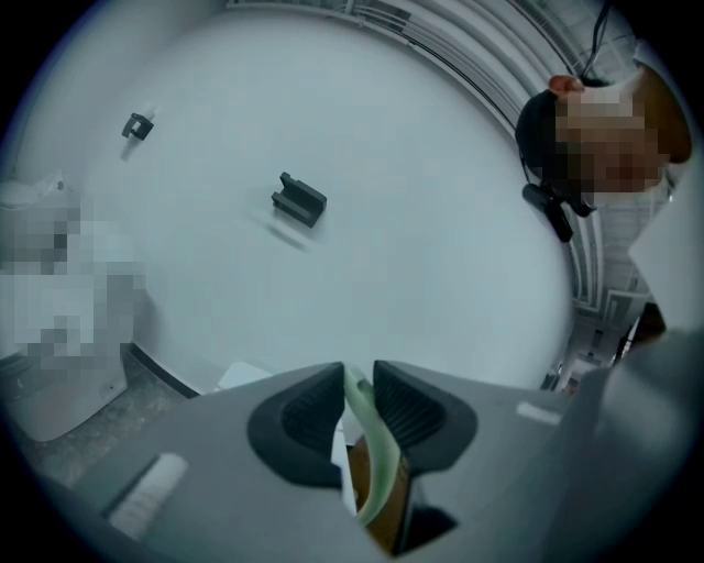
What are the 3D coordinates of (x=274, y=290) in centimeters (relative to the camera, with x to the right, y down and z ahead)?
(-30.0, 3.9, 57.5)

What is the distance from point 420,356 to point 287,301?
666mm

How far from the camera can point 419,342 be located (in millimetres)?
731

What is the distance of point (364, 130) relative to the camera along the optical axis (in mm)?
576

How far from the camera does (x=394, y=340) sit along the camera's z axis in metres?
0.700

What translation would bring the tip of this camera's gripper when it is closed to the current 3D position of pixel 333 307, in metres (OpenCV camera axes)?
(-0.092, 0.051, 0.519)

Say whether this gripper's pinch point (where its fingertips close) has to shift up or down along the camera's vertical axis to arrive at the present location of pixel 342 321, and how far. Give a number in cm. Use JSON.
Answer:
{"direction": "down", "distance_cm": 11.1}

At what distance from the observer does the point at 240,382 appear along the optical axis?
0.389 meters

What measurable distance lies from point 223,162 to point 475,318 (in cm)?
141.9

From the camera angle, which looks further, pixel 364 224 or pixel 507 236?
pixel 507 236

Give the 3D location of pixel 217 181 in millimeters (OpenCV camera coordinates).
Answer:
(-539, -385, 476)

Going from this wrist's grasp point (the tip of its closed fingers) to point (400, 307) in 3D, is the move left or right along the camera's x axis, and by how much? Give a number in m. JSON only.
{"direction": "right", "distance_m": 0.187}

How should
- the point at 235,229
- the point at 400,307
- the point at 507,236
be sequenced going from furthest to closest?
the point at 507,236, the point at 400,307, the point at 235,229

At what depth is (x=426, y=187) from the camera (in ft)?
2.167

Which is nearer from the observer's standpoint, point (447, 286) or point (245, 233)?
point (245, 233)

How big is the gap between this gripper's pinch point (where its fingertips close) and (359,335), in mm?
582

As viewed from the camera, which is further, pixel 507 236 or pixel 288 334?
pixel 507 236

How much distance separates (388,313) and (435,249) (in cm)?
35.7

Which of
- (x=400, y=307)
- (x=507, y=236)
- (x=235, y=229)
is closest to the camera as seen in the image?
(x=235, y=229)

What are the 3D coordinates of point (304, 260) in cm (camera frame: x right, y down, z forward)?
(-18.8, -7.5, 58.9)

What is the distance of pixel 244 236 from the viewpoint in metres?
0.531

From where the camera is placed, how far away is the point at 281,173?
1.746 ft

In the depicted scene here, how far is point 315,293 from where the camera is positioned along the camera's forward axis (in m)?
0.609

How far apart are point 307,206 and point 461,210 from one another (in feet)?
2.389

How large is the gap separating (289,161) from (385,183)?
39.2 cm

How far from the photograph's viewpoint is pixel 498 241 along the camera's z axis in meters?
0.798

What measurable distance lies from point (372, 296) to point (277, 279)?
36.9 centimetres
